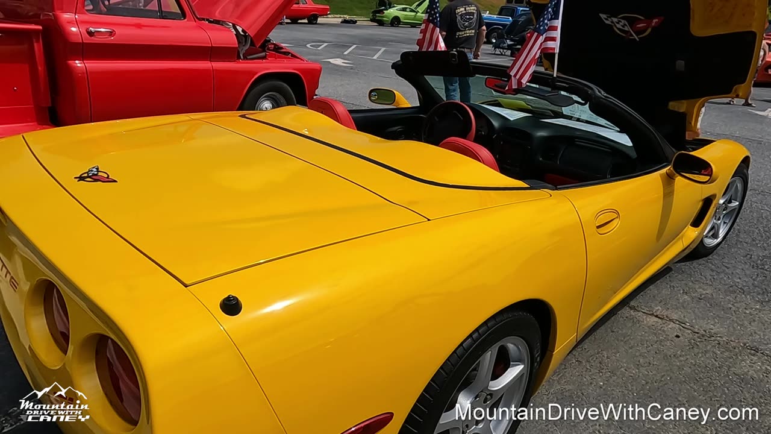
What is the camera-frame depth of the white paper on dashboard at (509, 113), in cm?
313.9
